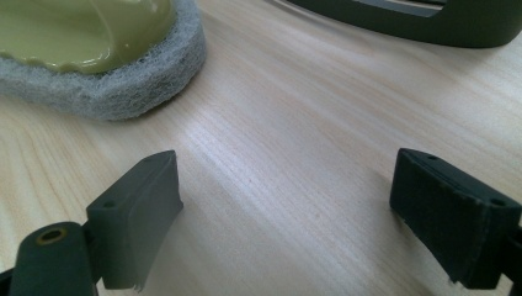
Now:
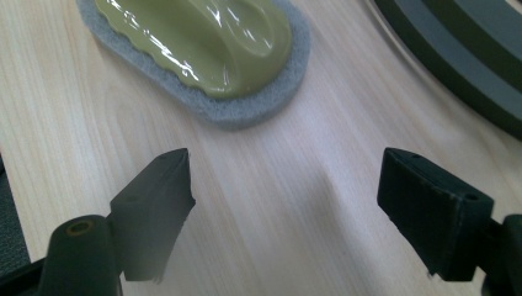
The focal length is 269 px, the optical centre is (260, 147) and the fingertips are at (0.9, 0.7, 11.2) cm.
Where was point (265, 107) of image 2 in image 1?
[156, 67]
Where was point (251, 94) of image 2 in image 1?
[137, 58]
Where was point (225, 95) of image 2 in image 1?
[104, 63]
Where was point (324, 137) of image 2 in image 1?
[246, 98]
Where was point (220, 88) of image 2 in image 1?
[96, 57]
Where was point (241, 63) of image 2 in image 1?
[110, 17]
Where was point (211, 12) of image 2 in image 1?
out of view
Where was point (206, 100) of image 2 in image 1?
[83, 79]
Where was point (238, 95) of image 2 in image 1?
[120, 61]
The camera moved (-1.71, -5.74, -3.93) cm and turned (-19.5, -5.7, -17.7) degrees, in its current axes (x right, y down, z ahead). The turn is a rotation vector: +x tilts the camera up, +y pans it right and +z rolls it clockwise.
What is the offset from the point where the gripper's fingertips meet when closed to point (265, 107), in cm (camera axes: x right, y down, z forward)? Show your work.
Same point in image 1: (156, 67)
Lens distortion: small
With the camera's turn undone = (156, 67) rotated by (19.5, 5.7, 17.7) degrees = (217, -74)
Disparity in y = -74 - 107 = -181 px
Pixels from centre = -74 - 147 = -221 px
Depth = (focal length * move down - pixels from centre * move ahead) / disparity = (269 * (-5.74) - (-221) * (-3.93)) / (-181) = (-1544.06 - 868.53) / (-181) = -2412.59 / (-181) = 13.3 cm
Right of the camera = (x - centre x) * depth / focal length = (265 - 260) * 13.3 / 269 = 0.2 cm
Down from the camera = (y - centre y) * depth / focal length = (107 - 147) * 13.3 / 269 = -2.0 cm
Offset = (right, down, depth) - fingertips = (0.2, -2.0, 13.3) - (0.9, 0.7, 11.2) = (-0.7, -2.7, 2.1) cm
Between the fingers? no
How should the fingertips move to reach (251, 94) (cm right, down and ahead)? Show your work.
Same point in image 1: (137, 58)
Lens distortion: small
With the camera's turn undone = (137, 58) rotated by (19.5, 5.7, 17.7) degrees = (199, -93)
Disparity in y = -93 - 94 = -187 px
Pixels from centre = -93 - 147 = -240 px
Depth = (focal length * move down - pixels from centre * move ahead) / disparity = (269 * (-5.74) - (-240) * (-3.93)) / (-187) = (-1544.06 - 943.2) / (-187) = -2487.26 / (-187) = 13.3 cm
Right of the camera = (x - centre x) * depth / focal length = (251 - 260) * 13.3 / 269 = -0.4 cm
Down from the camera = (y - centre y) * depth / focal length = (94 - 147) * 13.3 / 269 = -2.6 cm
Offset = (right, down, depth) - fingertips = (-0.4, -2.6, 13.3) - (0.9, 0.7, 11.2) = (-1.3, -3.3, 2.1) cm
Between the fingers? no
